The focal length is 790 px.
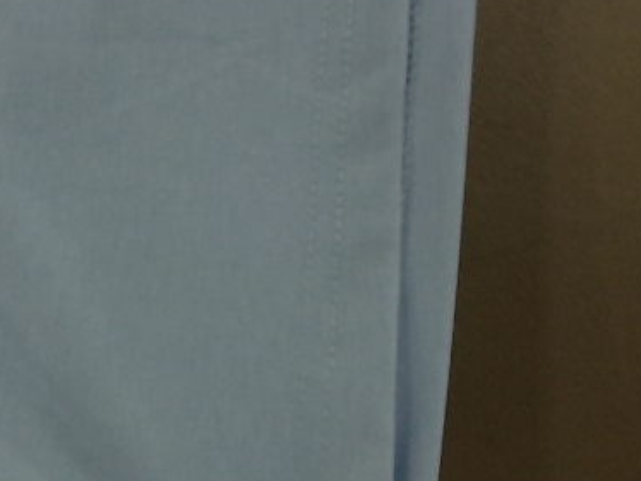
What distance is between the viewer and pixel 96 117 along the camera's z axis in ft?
0.621

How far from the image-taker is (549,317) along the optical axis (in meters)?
0.194

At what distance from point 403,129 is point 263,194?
37mm

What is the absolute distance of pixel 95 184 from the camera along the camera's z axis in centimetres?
18.9

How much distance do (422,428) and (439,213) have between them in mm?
50

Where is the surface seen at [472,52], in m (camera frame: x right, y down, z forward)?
(0.036, -0.045, 0.188)

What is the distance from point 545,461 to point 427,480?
3.1 cm

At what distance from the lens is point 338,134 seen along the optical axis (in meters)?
0.189

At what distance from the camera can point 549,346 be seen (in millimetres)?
194

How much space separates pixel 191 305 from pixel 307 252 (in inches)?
1.21

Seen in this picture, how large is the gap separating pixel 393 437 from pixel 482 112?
0.079 metres

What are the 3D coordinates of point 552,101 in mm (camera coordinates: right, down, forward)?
(55, -33, 193)

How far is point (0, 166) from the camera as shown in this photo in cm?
18.6

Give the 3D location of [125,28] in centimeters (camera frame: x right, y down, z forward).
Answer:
(-4.7, -5.2, 18.9)

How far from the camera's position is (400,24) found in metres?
0.188

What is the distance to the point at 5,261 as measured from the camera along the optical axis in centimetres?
18.6

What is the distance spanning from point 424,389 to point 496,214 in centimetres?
4.5

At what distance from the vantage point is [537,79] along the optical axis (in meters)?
0.192
